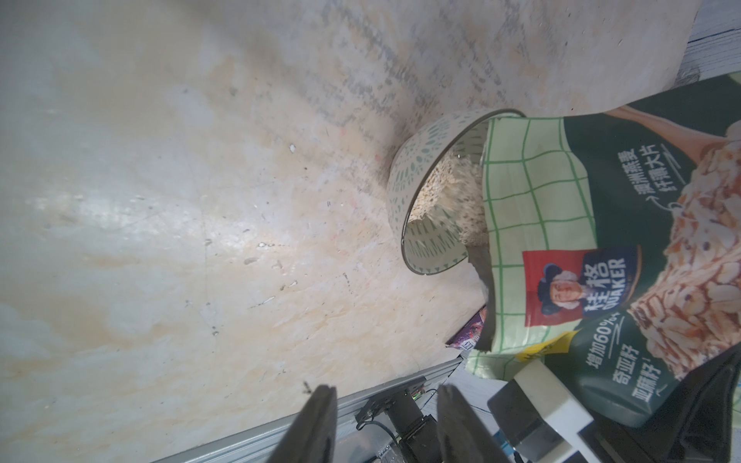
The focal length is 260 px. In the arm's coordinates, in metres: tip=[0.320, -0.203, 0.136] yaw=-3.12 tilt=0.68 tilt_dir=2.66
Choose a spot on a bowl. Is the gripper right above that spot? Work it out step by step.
Bowl: pixel (421, 159)
Going straight down, the gripper lands at: (269, 214)
Offset right in the image ≈ 0.077 m
Offset up in the image ≈ 0.034 m
Image right, in the arm's axes = (cos(yaw), sin(yaw)) = (cos(-3.12), sin(-3.12)) = (-1.000, -0.022)
Image up, in the arm's axes = (-sin(yaw), cos(yaw)) = (0.022, -1.000)
Move = offset right × image right + offset up × image up = 0.077 × (-1.000, -0.022) + 0.034 × (0.022, -1.000) = (-0.076, -0.036) m
Goal = tip + move = (0.320, -0.203) + (-0.076, -0.036) = (0.244, -0.239) m
Length of the move = √((-0.076)² + (-0.036)²) = 0.084 m
Lined up (within 0.02 m)? 0.084 ≥ 0.02, so no
